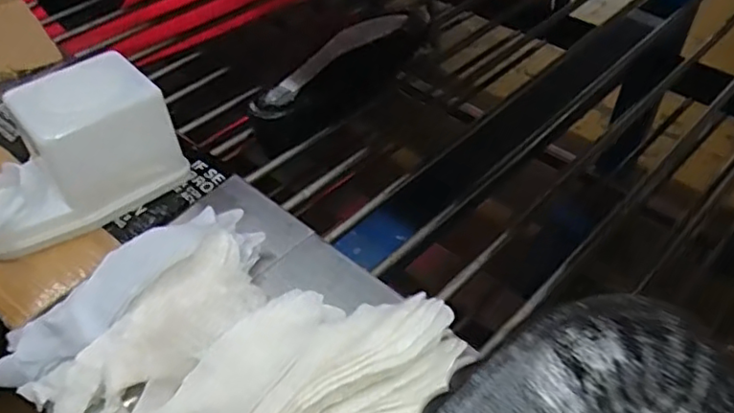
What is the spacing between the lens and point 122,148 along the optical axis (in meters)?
0.541

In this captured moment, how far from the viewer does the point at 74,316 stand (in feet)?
1.492

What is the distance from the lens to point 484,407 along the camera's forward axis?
0.133 m

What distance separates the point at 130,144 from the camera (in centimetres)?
54.3

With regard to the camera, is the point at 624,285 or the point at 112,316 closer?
the point at 112,316

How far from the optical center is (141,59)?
3.043 ft

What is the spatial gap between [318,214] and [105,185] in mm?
205

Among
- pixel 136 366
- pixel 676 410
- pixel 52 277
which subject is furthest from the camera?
pixel 52 277

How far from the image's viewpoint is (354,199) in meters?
0.650

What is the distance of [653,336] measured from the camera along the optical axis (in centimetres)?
14.1

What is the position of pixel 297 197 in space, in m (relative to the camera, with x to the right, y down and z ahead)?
(-0.074, -0.009, 0.648)

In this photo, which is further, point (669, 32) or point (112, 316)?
point (669, 32)

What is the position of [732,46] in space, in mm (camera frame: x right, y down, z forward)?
(628, -275, 1056)

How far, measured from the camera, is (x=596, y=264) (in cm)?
102.0

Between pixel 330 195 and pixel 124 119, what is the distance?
0.730 ft

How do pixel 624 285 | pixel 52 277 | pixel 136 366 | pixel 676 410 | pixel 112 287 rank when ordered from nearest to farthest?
pixel 676 410, pixel 136 366, pixel 112 287, pixel 52 277, pixel 624 285

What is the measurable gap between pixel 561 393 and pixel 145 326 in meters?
0.388

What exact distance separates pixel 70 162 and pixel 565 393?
490 mm

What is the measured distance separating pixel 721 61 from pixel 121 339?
41.47 inches

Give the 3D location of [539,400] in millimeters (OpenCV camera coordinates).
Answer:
(38, 43, 134)

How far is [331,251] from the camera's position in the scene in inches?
21.36

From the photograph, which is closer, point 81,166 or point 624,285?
point 81,166

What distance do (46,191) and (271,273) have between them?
212mm
